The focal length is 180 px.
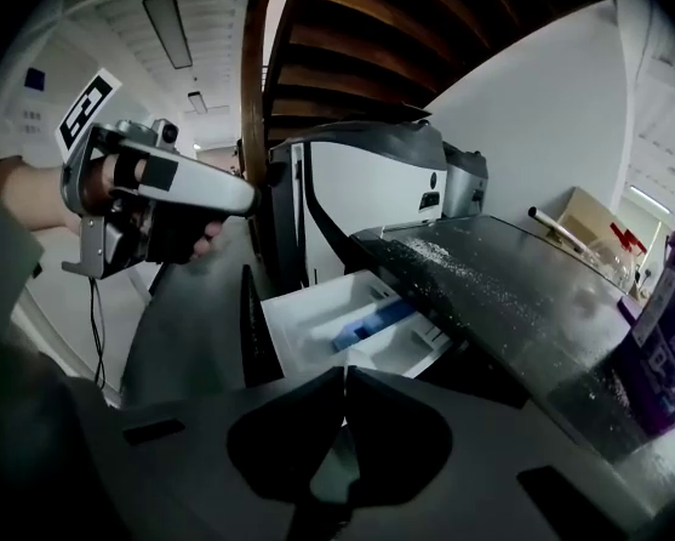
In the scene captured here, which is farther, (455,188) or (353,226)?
(455,188)

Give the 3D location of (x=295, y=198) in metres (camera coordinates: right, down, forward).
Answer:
(-0.152, -0.258, 0.627)

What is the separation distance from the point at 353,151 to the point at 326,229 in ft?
0.787

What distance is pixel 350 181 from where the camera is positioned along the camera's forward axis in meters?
0.461

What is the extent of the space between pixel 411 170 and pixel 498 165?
1.168 metres

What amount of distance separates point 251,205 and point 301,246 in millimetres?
596

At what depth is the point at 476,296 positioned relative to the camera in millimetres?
150

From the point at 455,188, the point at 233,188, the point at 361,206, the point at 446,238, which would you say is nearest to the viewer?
the point at 233,188

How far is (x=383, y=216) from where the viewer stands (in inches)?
18.98

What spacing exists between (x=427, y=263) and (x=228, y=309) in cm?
139.8

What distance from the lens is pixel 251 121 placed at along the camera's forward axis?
1041 mm

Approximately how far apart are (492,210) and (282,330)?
1.609 m

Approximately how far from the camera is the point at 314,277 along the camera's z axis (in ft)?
2.352

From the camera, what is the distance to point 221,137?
3408mm

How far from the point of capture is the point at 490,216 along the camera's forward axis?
463 mm

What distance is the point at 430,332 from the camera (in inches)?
7.73

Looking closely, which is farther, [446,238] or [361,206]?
[361,206]

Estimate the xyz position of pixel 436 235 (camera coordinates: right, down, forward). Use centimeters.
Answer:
(16.4, -5.8, 27.8)

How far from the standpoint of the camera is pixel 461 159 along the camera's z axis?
0.773 metres

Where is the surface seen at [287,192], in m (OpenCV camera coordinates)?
(-0.186, -0.292, 0.648)

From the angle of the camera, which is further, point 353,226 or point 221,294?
point 221,294

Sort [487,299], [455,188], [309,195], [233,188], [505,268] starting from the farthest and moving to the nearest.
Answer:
[455,188]
[309,195]
[505,268]
[487,299]
[233,188]

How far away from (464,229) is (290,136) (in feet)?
5.327
